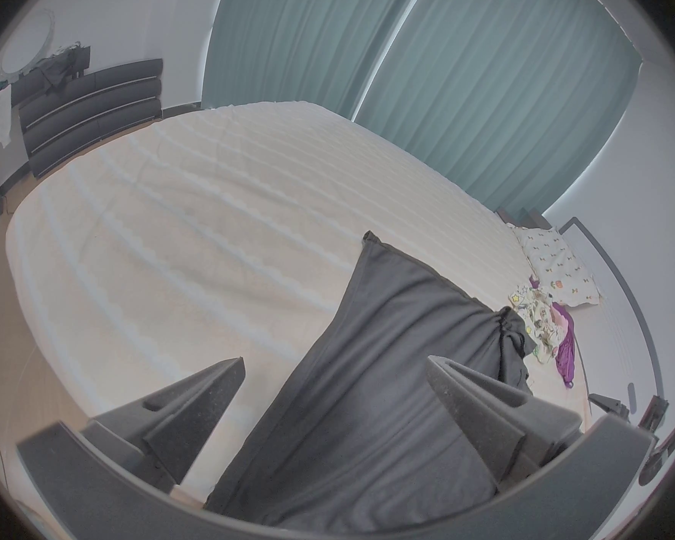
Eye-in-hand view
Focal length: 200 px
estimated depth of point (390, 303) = 286 mm
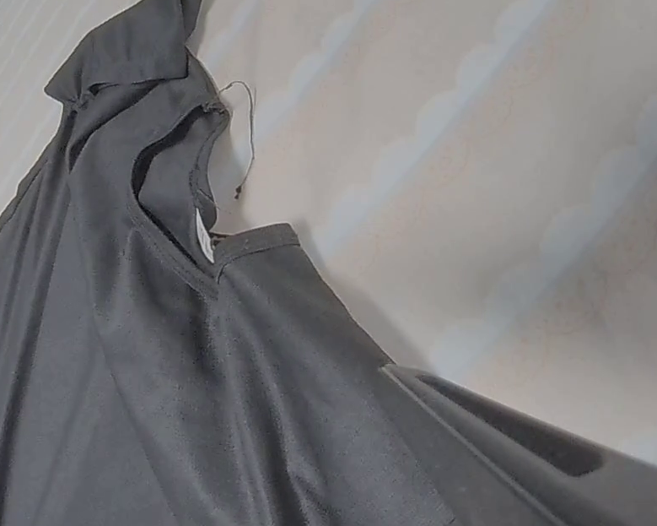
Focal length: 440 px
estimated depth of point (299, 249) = 208 mm
